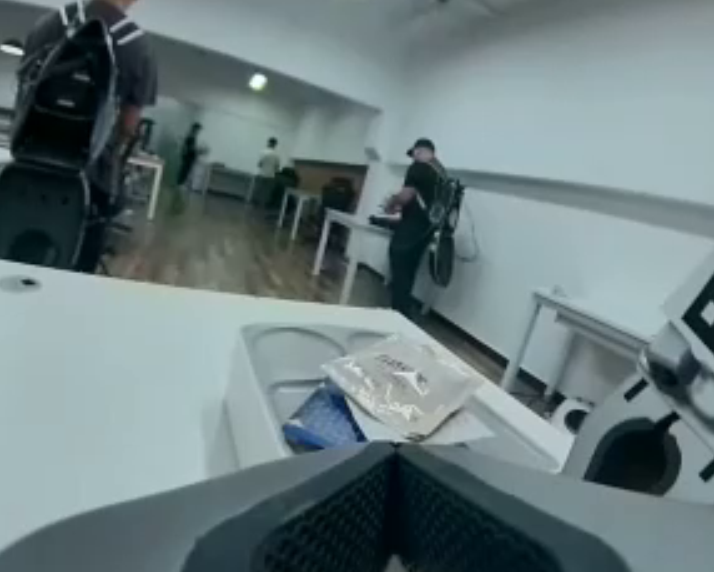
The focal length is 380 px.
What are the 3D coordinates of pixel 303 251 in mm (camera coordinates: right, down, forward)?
(-706, -455, 4934)

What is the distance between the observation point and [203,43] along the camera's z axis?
347.4cm

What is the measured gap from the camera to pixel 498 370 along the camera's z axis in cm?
267.9

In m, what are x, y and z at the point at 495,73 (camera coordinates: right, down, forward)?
(1.218, -1.897, 2.938)

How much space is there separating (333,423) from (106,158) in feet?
4.611

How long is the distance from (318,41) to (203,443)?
4.625 metres

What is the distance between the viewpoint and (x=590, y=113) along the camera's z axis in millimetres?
2138

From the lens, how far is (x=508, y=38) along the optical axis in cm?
280.1

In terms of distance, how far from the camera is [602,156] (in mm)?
2061

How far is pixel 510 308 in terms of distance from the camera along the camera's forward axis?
2773 millimetres

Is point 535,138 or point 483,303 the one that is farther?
point 483,303

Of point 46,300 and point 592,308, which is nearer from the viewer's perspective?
point 46,300

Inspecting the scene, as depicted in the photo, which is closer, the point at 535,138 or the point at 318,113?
the point at 535,138

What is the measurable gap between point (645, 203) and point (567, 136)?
0.757 m

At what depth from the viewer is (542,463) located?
0.252 m

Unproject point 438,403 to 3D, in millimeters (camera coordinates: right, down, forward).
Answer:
(59, 87, 270)

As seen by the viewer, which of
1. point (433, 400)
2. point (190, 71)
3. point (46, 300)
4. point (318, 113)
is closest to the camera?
point (433, 400)

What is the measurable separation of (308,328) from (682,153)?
2349 millimetres

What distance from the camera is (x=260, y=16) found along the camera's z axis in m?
3.552

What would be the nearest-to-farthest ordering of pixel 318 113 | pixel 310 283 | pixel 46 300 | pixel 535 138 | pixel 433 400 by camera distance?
pixel 433 400
pixel 46 300
pixel 535 138
pixel 310 283
pixel 318 113

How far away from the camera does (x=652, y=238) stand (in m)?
1.829

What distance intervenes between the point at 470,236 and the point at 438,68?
2.004m

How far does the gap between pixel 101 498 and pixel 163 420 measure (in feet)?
0.346
